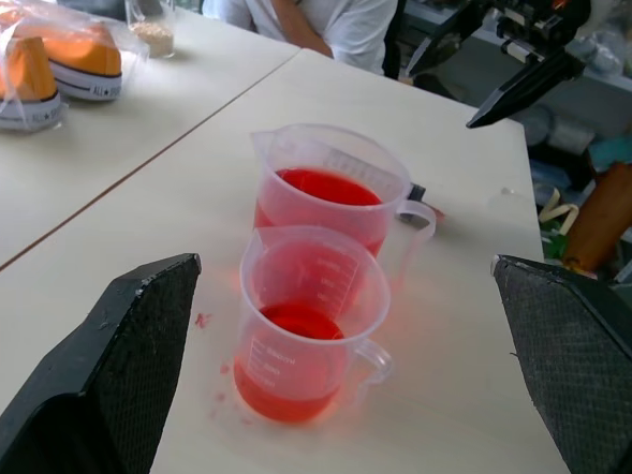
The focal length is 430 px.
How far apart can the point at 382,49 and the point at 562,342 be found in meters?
1.028

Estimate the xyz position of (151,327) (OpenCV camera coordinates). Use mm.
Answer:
(-28, 16, 73)

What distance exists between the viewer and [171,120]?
44.1 cm

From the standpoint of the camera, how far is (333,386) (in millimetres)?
219

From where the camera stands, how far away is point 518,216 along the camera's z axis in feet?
1.504

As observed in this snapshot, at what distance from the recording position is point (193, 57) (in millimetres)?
586

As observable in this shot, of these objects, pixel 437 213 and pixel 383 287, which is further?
pixel 437 213

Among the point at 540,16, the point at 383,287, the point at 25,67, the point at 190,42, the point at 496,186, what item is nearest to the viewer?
the point at 383,287

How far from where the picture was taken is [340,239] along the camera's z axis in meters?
0.236

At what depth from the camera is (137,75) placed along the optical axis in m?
0.487

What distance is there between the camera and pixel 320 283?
25.1cm

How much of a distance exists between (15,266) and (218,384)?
0.153 m

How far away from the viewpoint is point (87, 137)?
1.256ft

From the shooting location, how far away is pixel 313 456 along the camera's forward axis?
0.219 meters

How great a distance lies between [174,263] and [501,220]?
16.43 inches

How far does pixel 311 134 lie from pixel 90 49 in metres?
0.264

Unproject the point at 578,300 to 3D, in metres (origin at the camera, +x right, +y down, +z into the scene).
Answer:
(0.044, 0.011, 0.071)

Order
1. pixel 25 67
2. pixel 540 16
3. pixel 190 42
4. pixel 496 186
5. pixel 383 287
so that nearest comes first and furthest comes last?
pixel 383 287, pixel 540 16, pixel 25 67, pixel 496 186, pixel 190 42

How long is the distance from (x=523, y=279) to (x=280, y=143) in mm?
214

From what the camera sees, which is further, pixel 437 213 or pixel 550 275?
pixel 437 213

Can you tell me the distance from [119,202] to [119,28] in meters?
0.214

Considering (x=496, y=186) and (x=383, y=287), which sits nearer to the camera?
(x=383, y=287)

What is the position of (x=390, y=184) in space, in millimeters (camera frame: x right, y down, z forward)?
(48, -34, 277)
